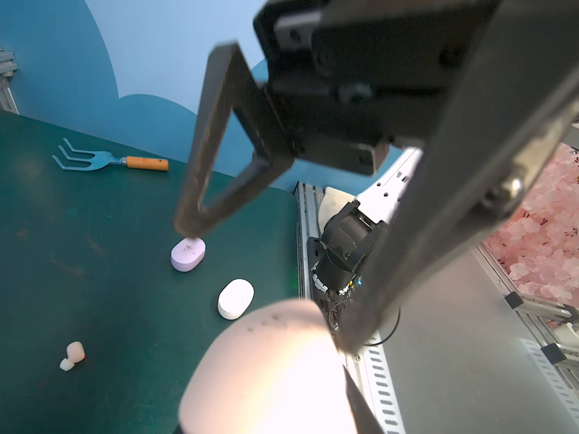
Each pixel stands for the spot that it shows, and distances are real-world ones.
Report the point-to-point distance between the spot at 534,224 and the spot at 285,238.
About 70.2 centimetres

In this picture, how far from the camera is the spot at 534,224?
About 72.0 centimetres

Relative to the camera, is the spot at 138,38 nearer than the spot at 522,279?
Yes

Which of the spot at 285,238 and the spot at 121,346 is the camera farther from?
The spot at 285,238

How much distance separates the camera from the spot at 28,417?
About 19.5 centimetres

Is the spot at 464,330 less than 30 centimetres from the camera?
No

How far do you reckon the spot at 28,417 is from the spot at 138,38?
About 58.4 centimetres

